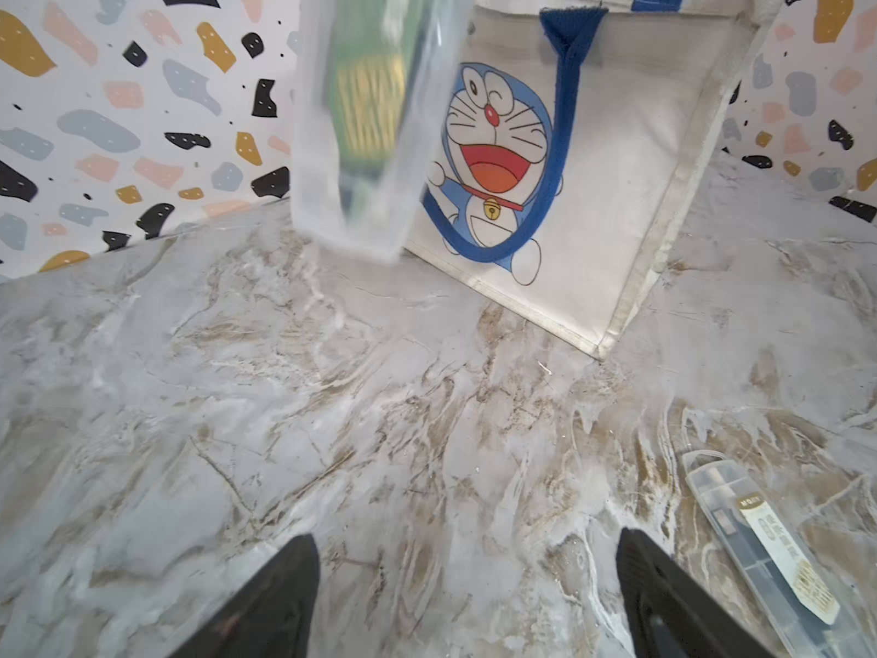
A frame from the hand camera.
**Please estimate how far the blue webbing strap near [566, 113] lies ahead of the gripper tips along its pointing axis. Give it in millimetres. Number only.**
195

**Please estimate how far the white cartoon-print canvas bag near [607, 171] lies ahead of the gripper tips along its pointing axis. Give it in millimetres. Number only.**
208

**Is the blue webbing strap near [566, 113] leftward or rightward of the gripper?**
right

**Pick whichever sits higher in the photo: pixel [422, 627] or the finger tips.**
the finger tips

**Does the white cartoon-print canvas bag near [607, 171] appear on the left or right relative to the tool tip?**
right

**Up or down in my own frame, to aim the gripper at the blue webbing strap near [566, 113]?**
up

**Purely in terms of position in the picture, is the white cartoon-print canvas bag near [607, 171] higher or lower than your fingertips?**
higher

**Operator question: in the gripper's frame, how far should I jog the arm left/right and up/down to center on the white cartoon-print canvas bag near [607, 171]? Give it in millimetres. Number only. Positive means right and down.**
(92, -72)

